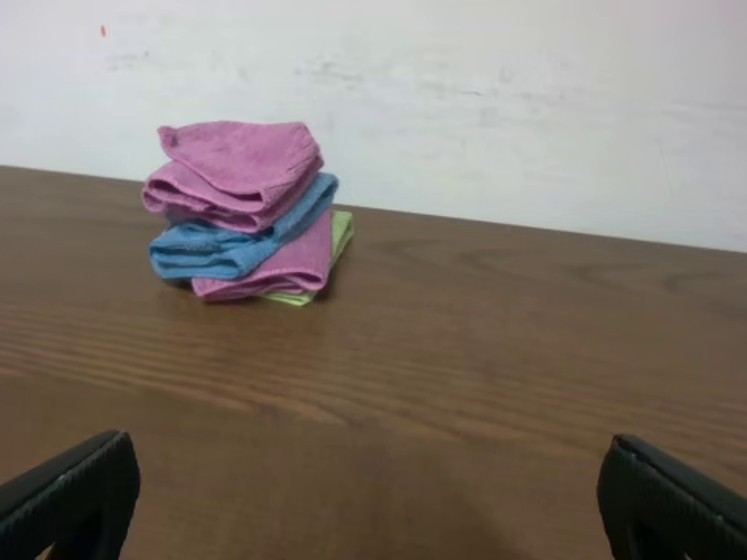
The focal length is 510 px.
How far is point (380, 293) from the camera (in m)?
0.464
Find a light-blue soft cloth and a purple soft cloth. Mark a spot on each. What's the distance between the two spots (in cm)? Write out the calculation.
Light-blue soft cloth: pixel (196, 251), depth ~ 40.7 cm
Purple soft cloth: pixel (293, 273), depth ~ 40.9 cm
Difference across the image ~ 8.0 cm
Depth difference = 40.9 - 40.7 = 0.2 cm
Straight-line distance = sqrt(difference across the image**2 + depth difference**2) = sqrt(8.0**2 + 0.2**2) = 8.0 cm
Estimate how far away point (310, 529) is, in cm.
26.2
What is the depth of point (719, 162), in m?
0.571
